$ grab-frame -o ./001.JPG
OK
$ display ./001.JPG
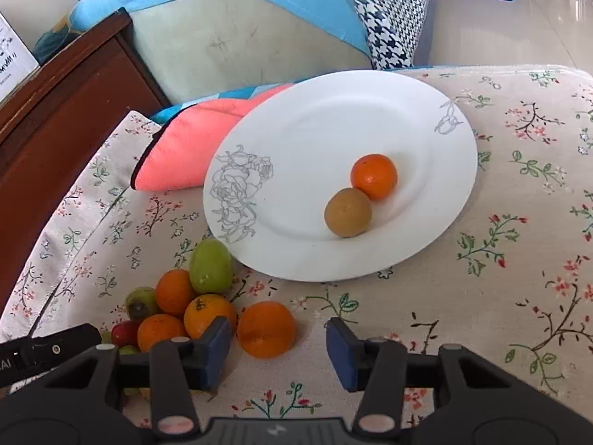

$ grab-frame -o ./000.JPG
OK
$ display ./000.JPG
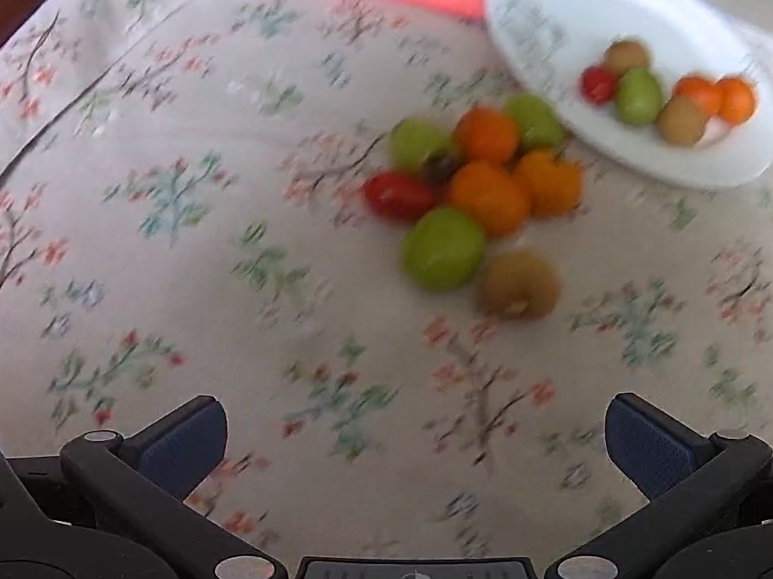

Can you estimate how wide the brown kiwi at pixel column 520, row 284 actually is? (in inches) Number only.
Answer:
1.3
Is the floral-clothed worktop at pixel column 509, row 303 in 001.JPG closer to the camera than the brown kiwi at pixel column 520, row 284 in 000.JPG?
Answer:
Yes
